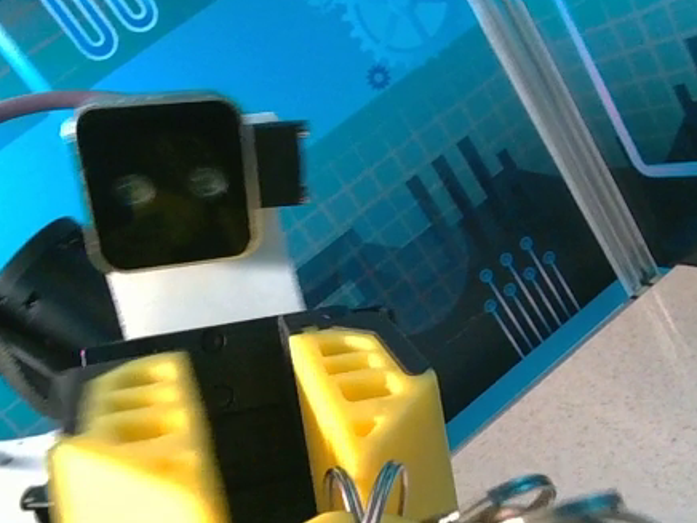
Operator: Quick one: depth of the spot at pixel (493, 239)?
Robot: 34 inches
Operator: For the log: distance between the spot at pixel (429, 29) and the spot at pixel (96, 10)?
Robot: 15 inches
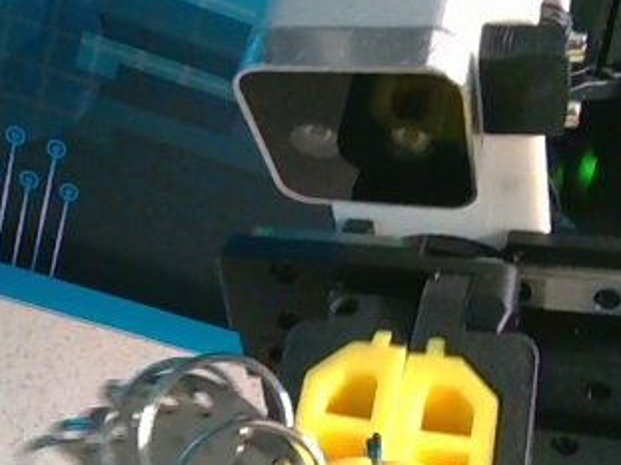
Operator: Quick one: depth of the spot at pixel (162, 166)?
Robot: 28 inches
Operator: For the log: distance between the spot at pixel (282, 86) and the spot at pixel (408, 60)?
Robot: 1 inch
